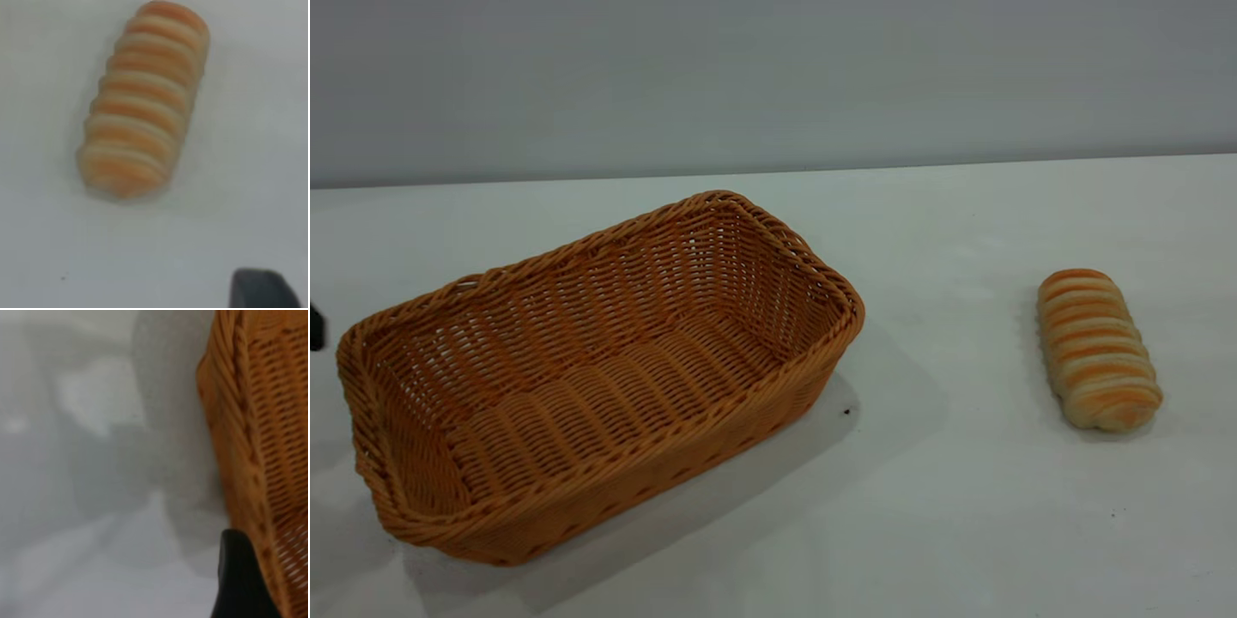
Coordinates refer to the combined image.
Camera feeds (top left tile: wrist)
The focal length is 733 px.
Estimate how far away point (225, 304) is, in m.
0.446
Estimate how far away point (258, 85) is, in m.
0.520
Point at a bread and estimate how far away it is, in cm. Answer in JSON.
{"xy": [144, 98], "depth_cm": 46.7}
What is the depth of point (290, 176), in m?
0.486
